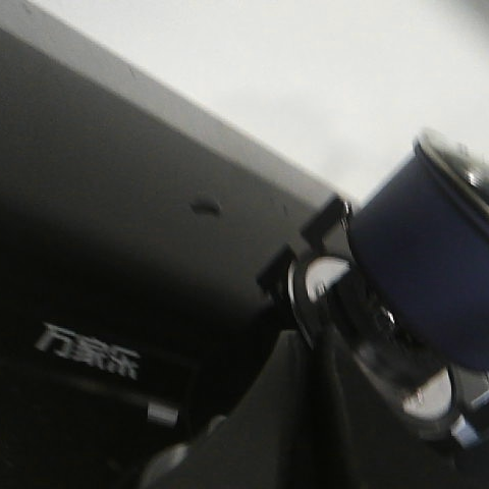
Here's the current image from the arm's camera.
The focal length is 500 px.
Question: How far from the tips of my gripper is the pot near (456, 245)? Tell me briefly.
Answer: The distance separating the pot near (456, 245) from the fingertips is 0.195 metres.

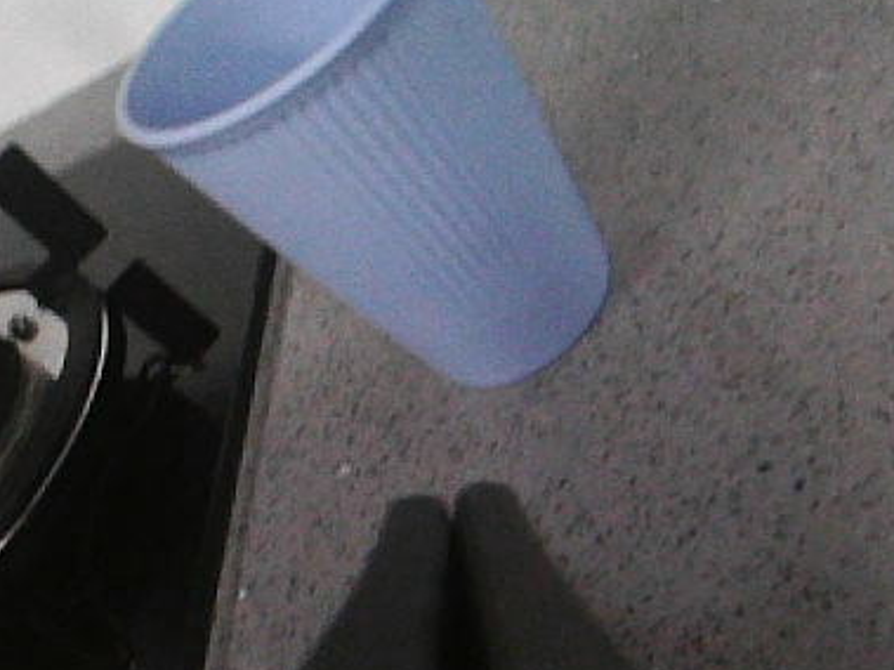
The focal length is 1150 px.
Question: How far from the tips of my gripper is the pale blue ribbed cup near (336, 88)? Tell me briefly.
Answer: The distance separating the pale blue ribbed cup near (336, 88) from the fingertips is 0.123 metres.

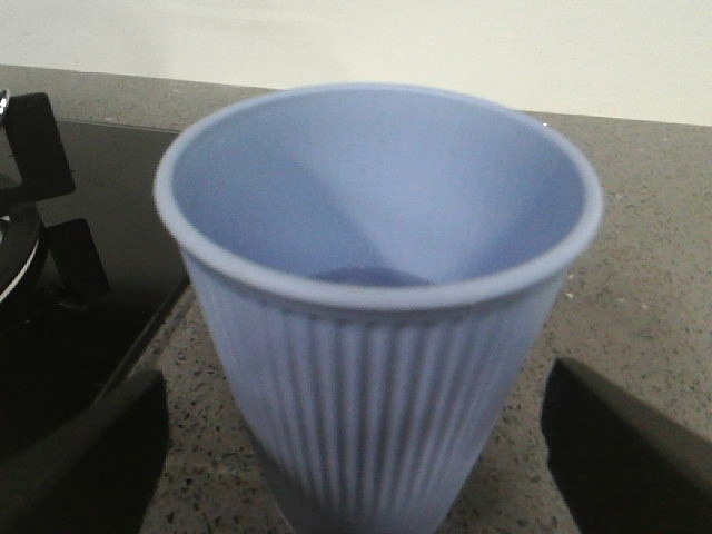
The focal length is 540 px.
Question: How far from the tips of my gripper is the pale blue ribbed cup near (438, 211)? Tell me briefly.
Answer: The distance separating the pale blue ribbed cup near (438, 211) from the fingertips is 0.058 metres.

